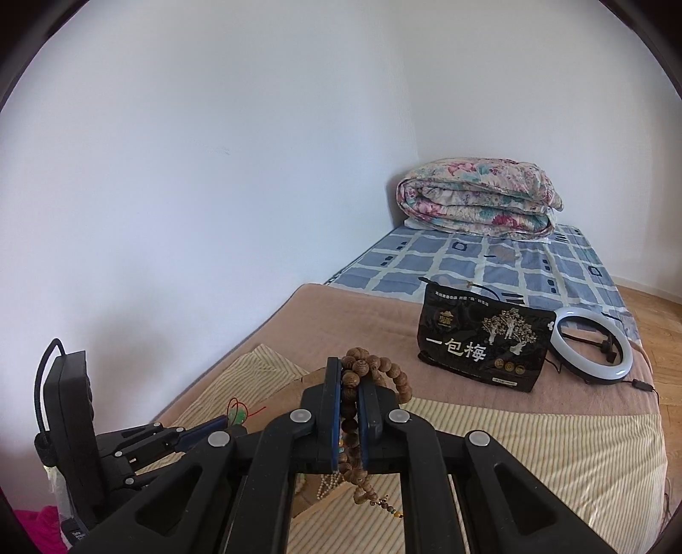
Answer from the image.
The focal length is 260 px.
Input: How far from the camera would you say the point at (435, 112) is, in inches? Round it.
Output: 46 in
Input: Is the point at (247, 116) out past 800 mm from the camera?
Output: nope
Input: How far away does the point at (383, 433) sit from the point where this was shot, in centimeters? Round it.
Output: 8 cm
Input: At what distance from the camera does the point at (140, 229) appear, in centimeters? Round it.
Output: 36 cm
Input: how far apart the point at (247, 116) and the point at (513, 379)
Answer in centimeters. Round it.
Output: 76 cm
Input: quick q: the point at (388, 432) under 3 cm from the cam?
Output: nope
